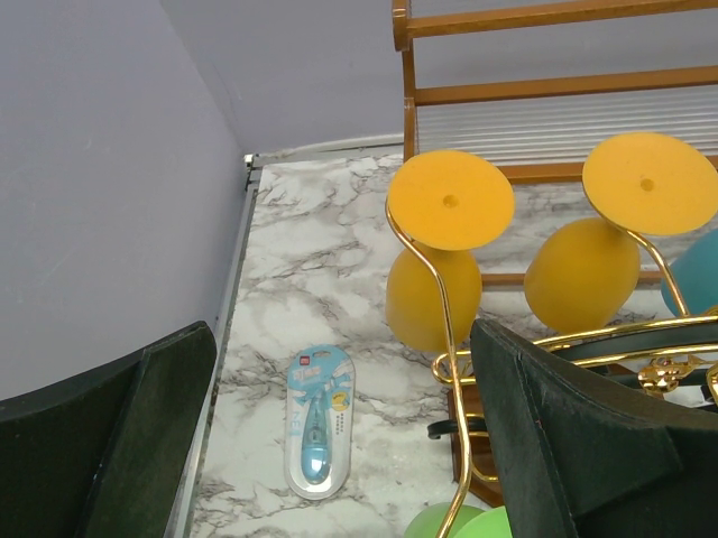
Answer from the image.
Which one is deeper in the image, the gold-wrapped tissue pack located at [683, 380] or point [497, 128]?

gold-wrapped tissue pack not visible

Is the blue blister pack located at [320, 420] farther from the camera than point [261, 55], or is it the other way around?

point [261, 55]

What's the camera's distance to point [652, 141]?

27.1 cm

